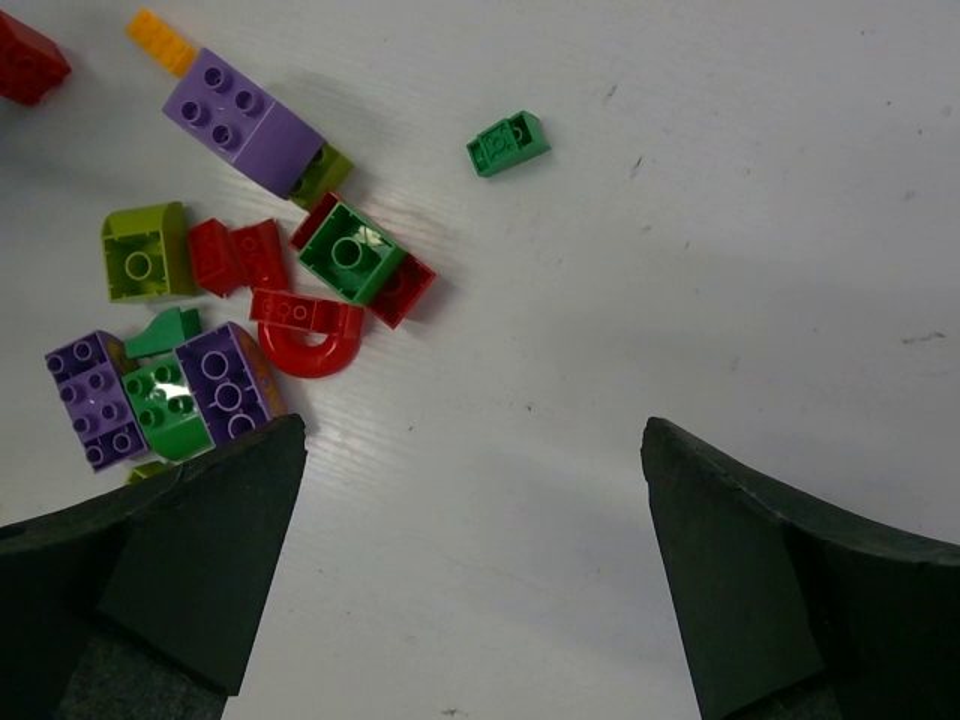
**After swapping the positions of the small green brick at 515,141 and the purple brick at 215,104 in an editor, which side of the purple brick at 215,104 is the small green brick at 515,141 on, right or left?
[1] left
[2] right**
[1]

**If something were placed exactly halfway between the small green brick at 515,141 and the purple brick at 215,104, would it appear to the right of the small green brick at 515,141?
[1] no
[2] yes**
[1]

